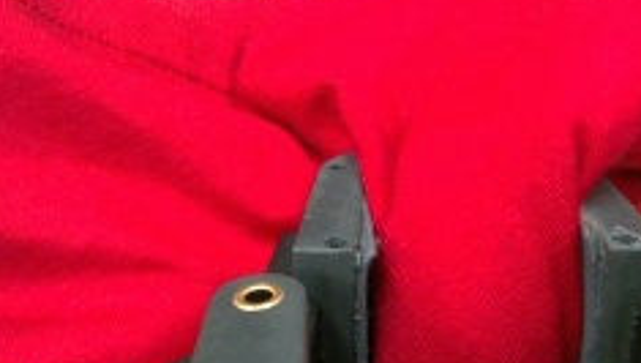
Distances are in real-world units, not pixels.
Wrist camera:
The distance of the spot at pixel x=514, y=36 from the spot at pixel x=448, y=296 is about 2 inches.
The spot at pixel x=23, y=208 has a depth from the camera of 4 inches.
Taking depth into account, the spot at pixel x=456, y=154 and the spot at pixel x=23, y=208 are 3 inches apart.
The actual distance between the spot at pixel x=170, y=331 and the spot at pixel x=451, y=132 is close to 2 inches.
